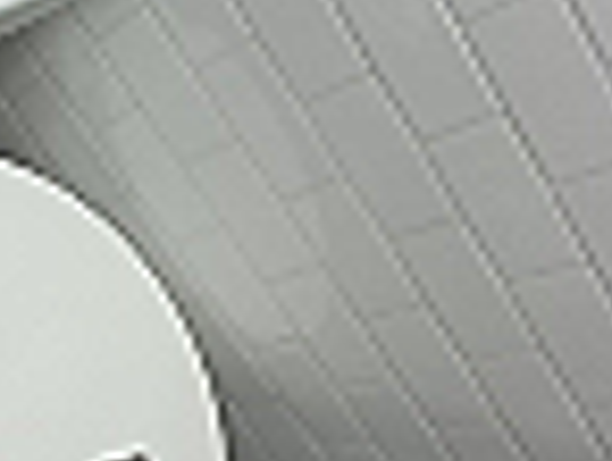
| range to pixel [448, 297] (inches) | 29 |
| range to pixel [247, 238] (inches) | 31 |
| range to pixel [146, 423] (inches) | 30 |
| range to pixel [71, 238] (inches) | 30 |
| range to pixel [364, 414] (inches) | 33 |
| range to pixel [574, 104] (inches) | 24 |
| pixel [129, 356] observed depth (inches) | 30 |
